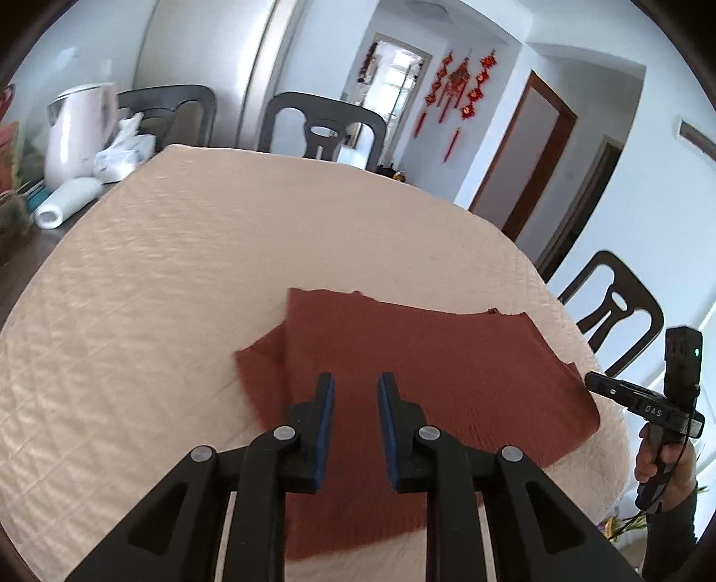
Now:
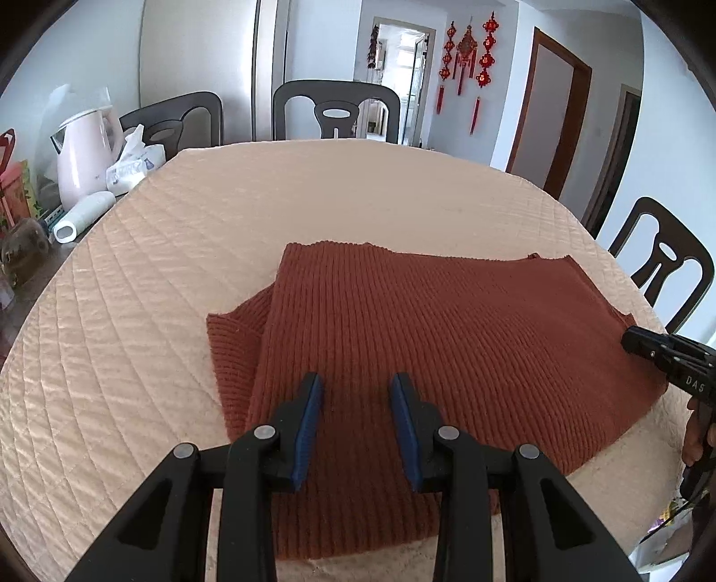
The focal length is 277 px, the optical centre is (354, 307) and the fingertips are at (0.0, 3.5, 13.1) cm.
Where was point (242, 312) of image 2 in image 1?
[257, 346]
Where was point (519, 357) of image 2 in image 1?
[478, 395]
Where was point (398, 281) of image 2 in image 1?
[383, 326]
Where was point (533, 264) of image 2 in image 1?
[492, 318]
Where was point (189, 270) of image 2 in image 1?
[192, 295]
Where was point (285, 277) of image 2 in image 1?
[291, 321]
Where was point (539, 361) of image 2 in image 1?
[494, 399]
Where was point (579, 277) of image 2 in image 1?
[531, 332]
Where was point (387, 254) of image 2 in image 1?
[373, 302]
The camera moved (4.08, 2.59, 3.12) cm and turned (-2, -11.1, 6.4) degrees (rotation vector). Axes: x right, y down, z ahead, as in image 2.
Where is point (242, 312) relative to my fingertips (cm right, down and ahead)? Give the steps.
Match in image 1: (257, 346)
Lens distortion: small
Corrected for the turn = (257, 346) rotated by (2, 11.1, -6.4) degrees = (318, 342)
Parallax in x = 318 − 242 = 76 px
Pixels from centre = 318 − 354 = -36 px
Depth = (focal length × move right − pixels from centre × move ahead) / parallax = (277 × 4.08 − (-36) × 3.12) / 76 = (1130.16 − (-112.32)) / 76 = 1242.48 / 76 = 16.3 cm
Right of the camera ≈ -7.0 cm
Down from the camera ≈ 0.3 cm
Offset = (right, down, depth) − fingertips = (-7.0, 0.3, 16.3) − (0.0, 3.5, 13.1) = (-7.0, -3.2, 3.2) cm
Would the fingertips close on that exact spot? no
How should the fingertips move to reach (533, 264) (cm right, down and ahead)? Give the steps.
Match in image 1: (492, 318)
Lens distortion: too large to triangulate
Depth ≈ 23.0 cm
Right of the camera ≈ 17.8 cm
Down from the camera ≈ -4.3 cm
Offset = (right, down, depth) − fingertips = (17.8, -4.3, 23.0) − (0.0, 3.5, 13.1) = (17.8, -7.8, 9.9) cm
Would the fingertips close on that exact spot? no
